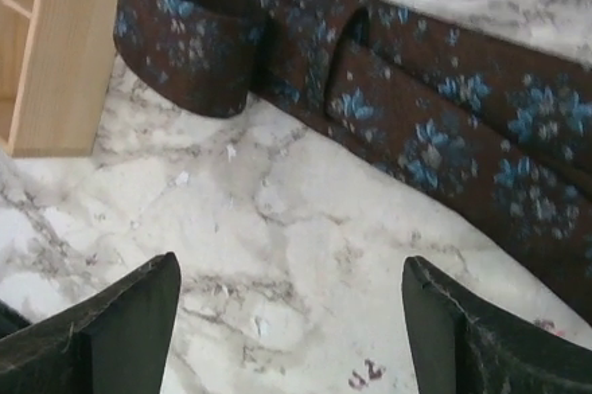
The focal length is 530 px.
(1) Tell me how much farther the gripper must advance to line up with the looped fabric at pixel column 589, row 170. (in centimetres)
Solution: 4.3
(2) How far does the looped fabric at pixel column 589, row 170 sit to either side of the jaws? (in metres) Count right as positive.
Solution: +0.103
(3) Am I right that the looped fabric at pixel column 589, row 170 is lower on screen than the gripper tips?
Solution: no
